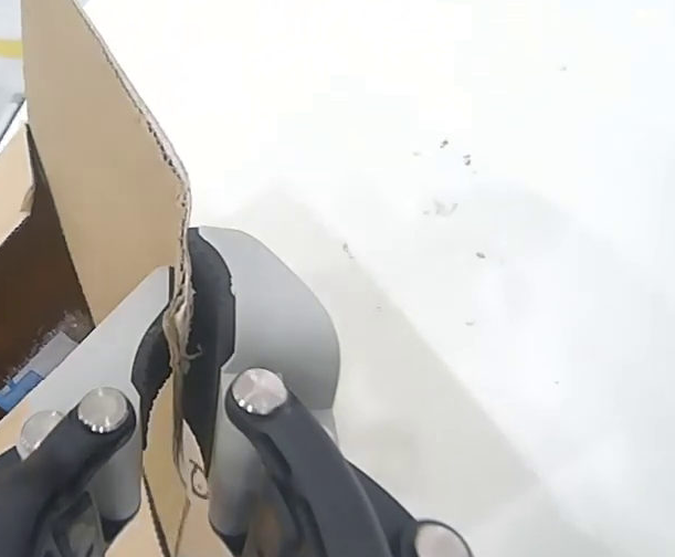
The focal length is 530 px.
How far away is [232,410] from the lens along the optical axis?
3.17 inches

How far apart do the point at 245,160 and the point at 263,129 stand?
30 millimetres

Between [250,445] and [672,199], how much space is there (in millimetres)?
288

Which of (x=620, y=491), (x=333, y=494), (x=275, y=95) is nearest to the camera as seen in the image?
(x=333, y=494)

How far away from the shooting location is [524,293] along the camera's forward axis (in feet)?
1.02

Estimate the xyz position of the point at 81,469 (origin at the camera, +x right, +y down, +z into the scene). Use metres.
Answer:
(-0.036, 0.028, 0.069)

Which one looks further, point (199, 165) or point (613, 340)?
point (199, 165)

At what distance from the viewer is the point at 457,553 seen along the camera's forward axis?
0.08 m

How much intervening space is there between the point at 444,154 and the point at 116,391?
1.019ft

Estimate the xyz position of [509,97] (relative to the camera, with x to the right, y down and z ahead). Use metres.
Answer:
(0.102, -0.110, 0.353)

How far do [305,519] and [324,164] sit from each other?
1.132ft

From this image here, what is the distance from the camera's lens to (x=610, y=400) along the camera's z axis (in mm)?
279

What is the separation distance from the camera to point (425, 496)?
0.961 ft

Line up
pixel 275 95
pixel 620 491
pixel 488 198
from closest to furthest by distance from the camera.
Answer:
1. pixel 620 491
2. pixel 488 198
3. pixel 275 95

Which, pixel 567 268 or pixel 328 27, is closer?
pixel 567 268

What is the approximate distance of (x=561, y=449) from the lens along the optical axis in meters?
0.28

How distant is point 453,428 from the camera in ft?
0.98

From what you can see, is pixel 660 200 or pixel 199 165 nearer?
pixel 660 200

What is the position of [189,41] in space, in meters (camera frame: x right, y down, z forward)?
(-0.153, -0.250, 0.528)

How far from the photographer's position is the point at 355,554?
68 mm

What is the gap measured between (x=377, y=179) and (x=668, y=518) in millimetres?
235

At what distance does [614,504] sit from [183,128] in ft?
1.38

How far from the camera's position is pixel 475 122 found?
0.36 m
